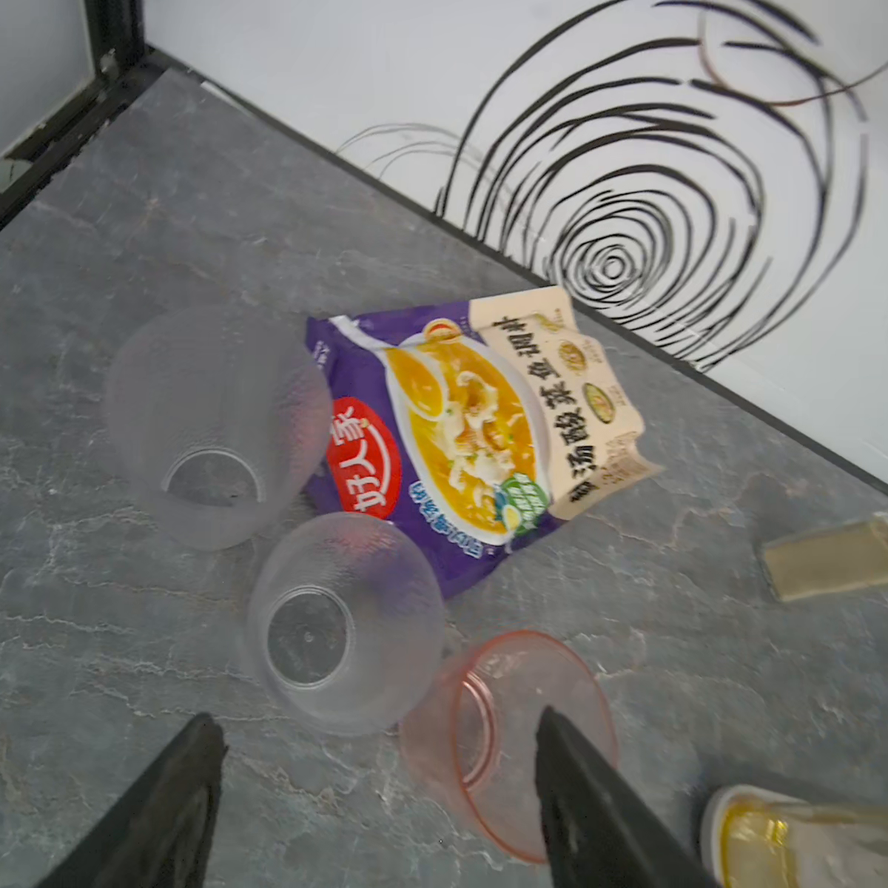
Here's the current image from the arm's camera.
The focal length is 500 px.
If your gaze crosses the photo side to side and lands on the frosted tumbler at (343, 636) later than the soup packet at (486, 423), which edge is it heading toward, right or left?
a) left
b) right
a)
Tallying items from right to left across the image, does the soup packet at (486, 423) get tallied before the frosted tumbler at (343, 636)?
a) yes
b) no
a)
Would an arrow drawn from the gripper pointing away from the short pink tumbler at (471, 732) aim to the right or left?
a) right
b) left
b)
